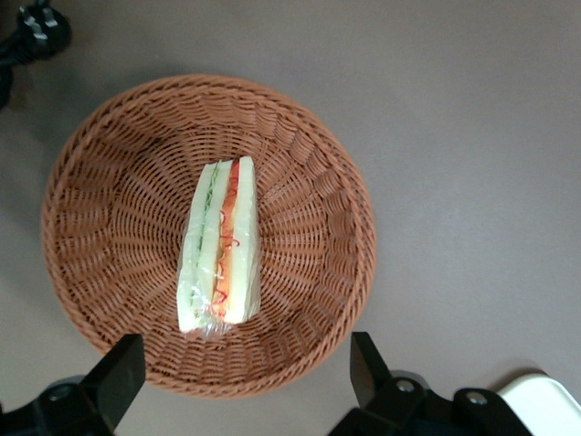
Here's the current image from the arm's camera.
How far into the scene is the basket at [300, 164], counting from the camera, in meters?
0.337 meters, roughly.
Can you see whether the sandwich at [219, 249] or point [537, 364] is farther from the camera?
Point [537, 364] is further.
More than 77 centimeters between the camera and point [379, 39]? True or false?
false
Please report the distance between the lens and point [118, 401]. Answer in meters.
Close to 0.121 meters.
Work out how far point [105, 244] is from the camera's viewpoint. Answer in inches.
Close to 13.9 inches.
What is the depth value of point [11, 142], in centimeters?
It's about 35.0 centimeters away.
